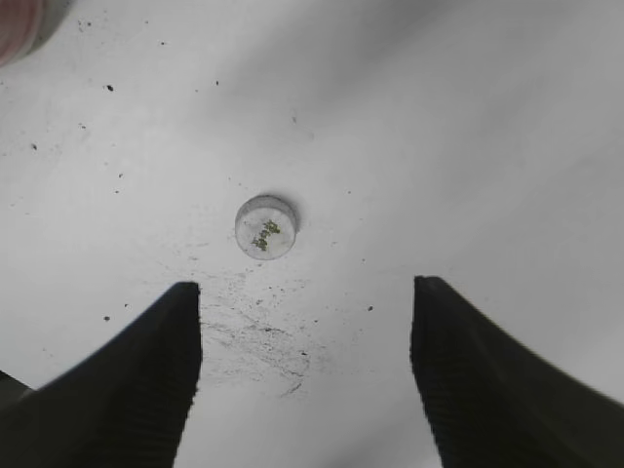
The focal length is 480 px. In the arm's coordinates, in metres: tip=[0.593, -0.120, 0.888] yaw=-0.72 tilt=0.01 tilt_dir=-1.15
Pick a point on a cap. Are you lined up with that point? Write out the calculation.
Cap: pixel (265, 227)
Where the gripper would land: (302, 170)
Error right in the picture ≈ -0.017 m
Error up in the picture ≈ -0.023 m
Picture right, in the arm's axes = (cos(yaw), sin(yaw)) = (cos(-0.72), sin(-0.72)) = (0.752, -0.659)
Picture up, in the arm's axes = (-sin(yaw), cos(yaw)) = (0.659, 0.752)
Move = error right * picture right + error up * picture up = -0.017 * (0.752, -0.659) + (-0.023) * (0.659, 0.752) = (-0.028, -0.006) m
New position = tip + move = (0.593, -0.120) + (-0.028, -0.006) = (0.565, -0.126) m
Length of the move = sqrt((-0.028)^2 + (-0.006)^2) = 0.029 m
Lined up (within 0.02 m)? 0.029 >= 0.02, so no
